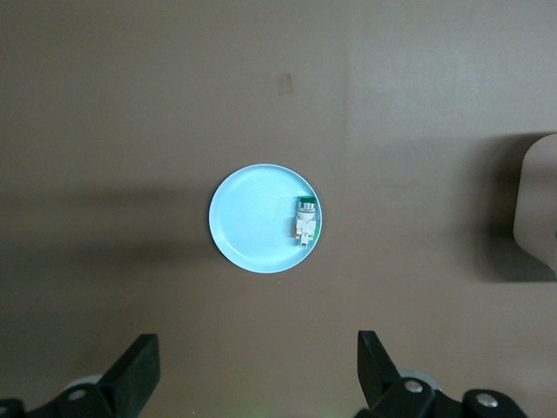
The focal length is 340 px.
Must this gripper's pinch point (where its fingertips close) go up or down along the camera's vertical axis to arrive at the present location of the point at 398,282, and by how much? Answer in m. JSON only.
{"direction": "down", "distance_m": 0.061}

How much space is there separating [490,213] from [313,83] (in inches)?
14.43

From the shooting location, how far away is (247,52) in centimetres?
51.0

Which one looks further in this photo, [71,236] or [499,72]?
[71,236]

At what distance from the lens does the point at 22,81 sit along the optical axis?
0.521m

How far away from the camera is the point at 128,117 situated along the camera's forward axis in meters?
0.533

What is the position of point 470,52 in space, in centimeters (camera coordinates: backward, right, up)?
(-50.7, 28.7, 24.3)

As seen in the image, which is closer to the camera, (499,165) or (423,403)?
(423,403)

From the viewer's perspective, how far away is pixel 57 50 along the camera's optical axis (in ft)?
1.676

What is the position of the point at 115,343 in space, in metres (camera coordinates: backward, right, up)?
(-0.629, -0.312, -0.246)

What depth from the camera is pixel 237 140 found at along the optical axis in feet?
1.772

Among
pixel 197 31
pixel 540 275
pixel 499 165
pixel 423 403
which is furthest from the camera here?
pixel 540 275

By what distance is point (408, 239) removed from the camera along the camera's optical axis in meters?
0.576

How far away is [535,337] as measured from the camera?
2.029 feet

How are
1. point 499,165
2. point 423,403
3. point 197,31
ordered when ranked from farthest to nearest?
point 499,165, point 197,31, point 423,403

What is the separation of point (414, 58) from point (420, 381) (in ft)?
1.708

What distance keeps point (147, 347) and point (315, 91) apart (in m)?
0.467

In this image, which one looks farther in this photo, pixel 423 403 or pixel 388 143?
pixel 388 143

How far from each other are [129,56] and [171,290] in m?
0.391

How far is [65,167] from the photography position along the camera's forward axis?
1.812 ft

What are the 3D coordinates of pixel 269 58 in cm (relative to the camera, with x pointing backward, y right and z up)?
(-51.1, -1.8, 23.4)

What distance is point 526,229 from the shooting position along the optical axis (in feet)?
1.702

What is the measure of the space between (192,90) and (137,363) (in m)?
0.473

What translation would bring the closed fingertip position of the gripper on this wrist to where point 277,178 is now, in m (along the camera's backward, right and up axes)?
(-0.386, 0.004, 0.119)

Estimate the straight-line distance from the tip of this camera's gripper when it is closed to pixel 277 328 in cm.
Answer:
47.9

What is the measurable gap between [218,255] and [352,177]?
0.869 ft

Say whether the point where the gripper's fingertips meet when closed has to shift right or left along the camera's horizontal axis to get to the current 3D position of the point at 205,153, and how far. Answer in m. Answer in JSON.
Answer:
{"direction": "left", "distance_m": 0.112}
